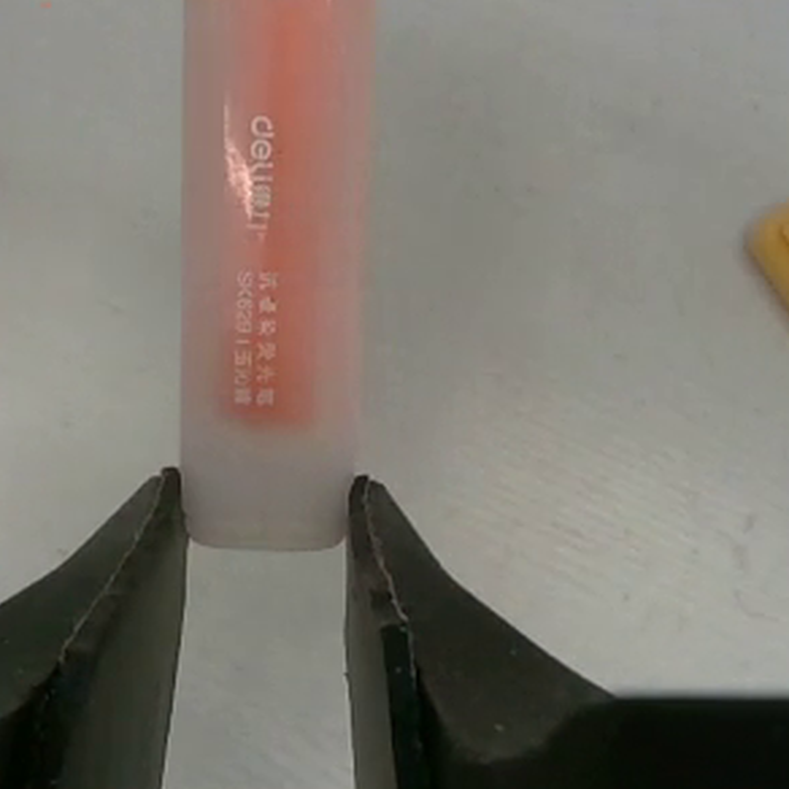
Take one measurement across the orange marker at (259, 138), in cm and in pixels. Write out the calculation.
Actual size ~ 2.4 cm
Edge pixels: (186, 138), (370, 139)
Apparent size = sqrt((370 - 186)**2 + (139 - 138)**2) = 184 px
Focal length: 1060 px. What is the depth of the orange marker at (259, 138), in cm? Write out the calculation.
Distance = focal length * actual size / apparent size = 1060 * 2.4 / 184 = 13.8 cm
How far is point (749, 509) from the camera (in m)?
0.26
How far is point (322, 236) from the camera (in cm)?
13.5
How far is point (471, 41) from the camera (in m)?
0.29
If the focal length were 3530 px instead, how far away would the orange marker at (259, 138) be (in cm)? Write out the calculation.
Distance = focal length * actual size / apparent size = 3530 * 2.4 / 184 = 46.0 cm
